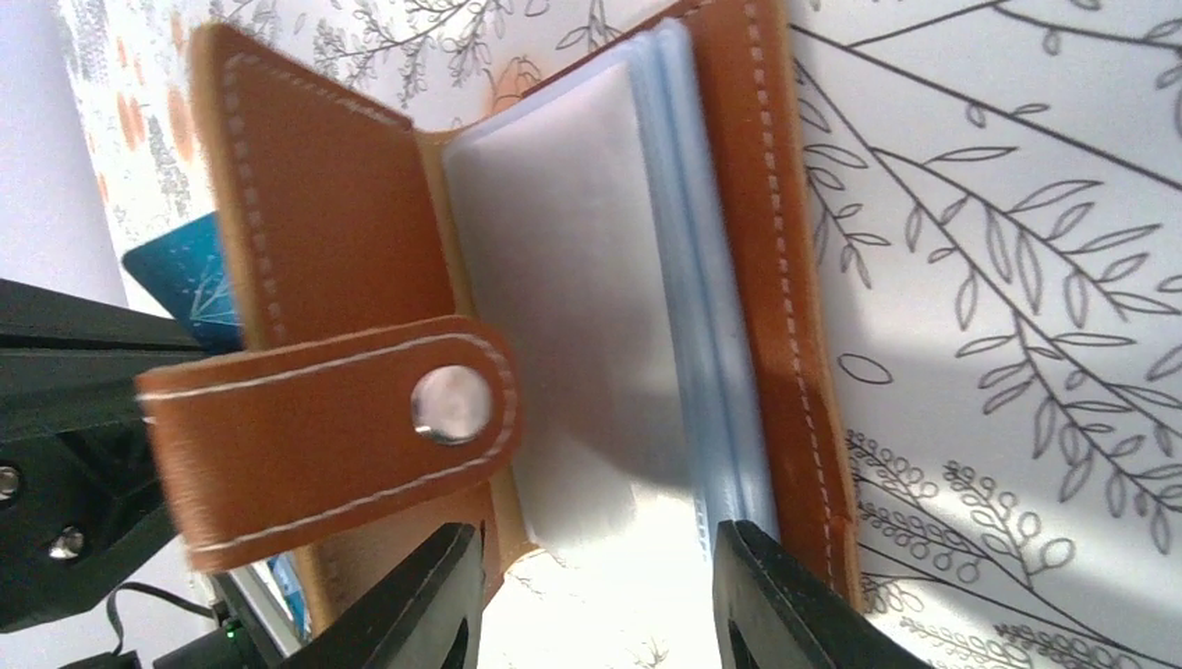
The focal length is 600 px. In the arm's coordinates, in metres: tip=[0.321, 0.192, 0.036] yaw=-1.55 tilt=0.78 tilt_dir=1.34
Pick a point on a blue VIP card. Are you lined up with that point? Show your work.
Blue VIP card: pixel (174, 265)
Spot straight below the gripper: (685, 503)
Offset right in the picture ≈ -0.084 m
Offset up in the picture ≈ 0.043 m
Picture right, in the arm's axes = (cos(yaw), sin(yaw)) = (cos(-1.55), sin(-1.55)) = (0.021, -1.000)
Picture up, in the arm's axes = (-sin(yaw), cos(yaw)) = (1.000, 0.021)
Move = offset right * picture right + offset up * picture up = -0.084 * (0.021, -1.000) + 0.043 * (1.000, 0.021) = (0.041, 0.085) m
Goal = tip + move = (0.321, 0.192) + (0.041, 0.085) = (0.362, 0.277) m
Length of the move = sqrt(0.041^2 + 0.085^2) = 0.094 m
Lined up (within 0.02 m)? 0.094 >= 0.02, so no
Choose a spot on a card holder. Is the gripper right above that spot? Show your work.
Card holder: pixel (297, 463)
Spot straight below the gripper: (685, 503)
Offset right in the picture ≈ -0.011 m
Offset up in the picture ≈ 0.026 m
Picture right, in the arm's axes = (cos(yaw), sin(yaw)) = (cos(-1.55), sin(-1.55)) = (0.021, -1.000)
Picture up, in the arm's axes = (-sin(yaw), cos(yaw)) = (1.000, 0.021)
Move = offset right * picture right + offset up * picture up = -0.011 * (0.021, -1.000) + 0.026 * (1.000, 0.021) = (0.026, 0.012) m
Goal = tip + move = (0.321, 0.192) + (0.026, 0.012) = (0.347, 0.204) m
Length of the move = sqrt(0.026^2 + 0.012^2) = 0.029 m
Lined up (within 0.02 m)? 0.029 >= 0.02, so no
